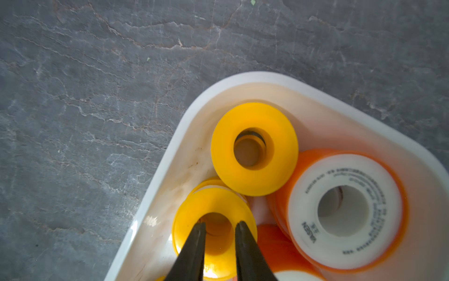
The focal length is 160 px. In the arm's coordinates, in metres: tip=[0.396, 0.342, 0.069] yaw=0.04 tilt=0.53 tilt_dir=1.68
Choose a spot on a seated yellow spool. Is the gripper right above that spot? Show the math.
Seated yellow spool: pixel (185, 228)
Spot straight below the gripper: (221, 221)
Error right in the image ≈ -0.024 m
Error up in the image ≈ -0.005 m
Image right, in the arm's axes = (cos(yaw), sin(yaw)) = (cos(0.04), sin(0.04)) = (0.999, 0.040)
Image up, in the arm's axes = (-sin(yaw), cos(yaw)) = (-0.040, 0.999)
Move = error right × image right + error up × image up = -0.024 × (0.999, 0.040) + (-0.005) × (-0.040, 0.999) = (-0.024, -0.006) m
Goal = tip + move = (0.396, 0.342) + (-0.024, -0.006) = (0.372, 0.336) m
Distance to move = √((-0.024)² + (-0.006)²) = 0.025 m
Lined up (within 0.02 m)? 0.025 ≥ 0.02, so no
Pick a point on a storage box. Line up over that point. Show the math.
Storage box: pixel (170, 156)
Spot straight below the gripper: (221, 221)
Error right in the image ≈ -0.027 m
Error up in the image ≈ 0.041 m
Image right, in the arm's axes = (cos(yaw), sin(yaw)) = (cos(0.04), sin(0.04)) = (0.999, 0.040)
Image up, in the arm's axes = (-sin(yaw), cos(yaw)) = (-0.040, 0.999)
Move = error right × image right + error up × image up = -0.027 × (0.999, 0.040) + 0.041 × (-0.040, 0.999) = (-0.029, 0.040) m
Goal = tip + move = (0.396, 0.342) + (-0.029, 0.040) = (0.367, 0.382) m
Distance to move = √((-0.029)² + 0.040²) = 0.049 m
Lined up before the move (within 0.02 m)? 0.049 ≥ 0.02, so no
